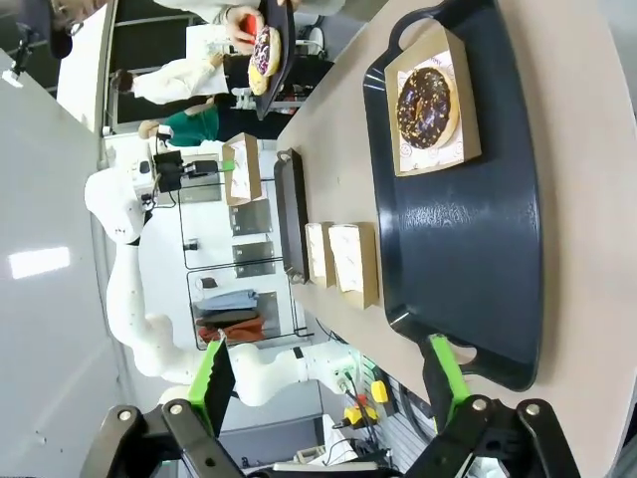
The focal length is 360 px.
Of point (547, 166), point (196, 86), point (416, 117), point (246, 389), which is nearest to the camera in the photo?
point (547, 166)

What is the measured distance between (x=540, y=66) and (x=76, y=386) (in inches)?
134.56

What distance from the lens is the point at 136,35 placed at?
3945 mm

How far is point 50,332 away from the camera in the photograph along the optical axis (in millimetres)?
2196

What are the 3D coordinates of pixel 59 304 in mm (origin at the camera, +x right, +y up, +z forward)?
(-2213, -478, 2437)

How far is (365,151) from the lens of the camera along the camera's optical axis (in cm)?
58.4

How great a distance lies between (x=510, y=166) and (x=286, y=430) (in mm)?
4881

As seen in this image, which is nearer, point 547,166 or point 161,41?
point 547,166

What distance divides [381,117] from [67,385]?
3068mm

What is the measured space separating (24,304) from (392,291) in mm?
2595

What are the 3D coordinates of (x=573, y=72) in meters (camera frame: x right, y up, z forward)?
(0.194, 0.136, 0.209)

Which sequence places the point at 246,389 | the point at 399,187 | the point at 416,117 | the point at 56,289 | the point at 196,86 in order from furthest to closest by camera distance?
the point at 56,289 > the point at 196,86 > the point at 246,389 > the point at 399,187 > the point at 416,117

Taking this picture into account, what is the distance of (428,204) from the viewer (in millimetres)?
428

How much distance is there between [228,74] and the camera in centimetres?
227.0

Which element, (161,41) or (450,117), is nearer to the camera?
(450,117)

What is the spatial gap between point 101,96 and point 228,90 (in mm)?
2592

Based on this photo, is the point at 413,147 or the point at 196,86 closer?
the point at 413,147

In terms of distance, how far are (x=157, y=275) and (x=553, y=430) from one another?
4.408m

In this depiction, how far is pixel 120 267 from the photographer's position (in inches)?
30.49

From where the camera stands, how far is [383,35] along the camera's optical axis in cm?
46.8

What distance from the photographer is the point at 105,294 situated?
11.538ft

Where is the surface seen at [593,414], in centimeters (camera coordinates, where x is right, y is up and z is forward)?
(22.4, -13.9, 21.5)

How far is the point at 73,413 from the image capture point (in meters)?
2.211
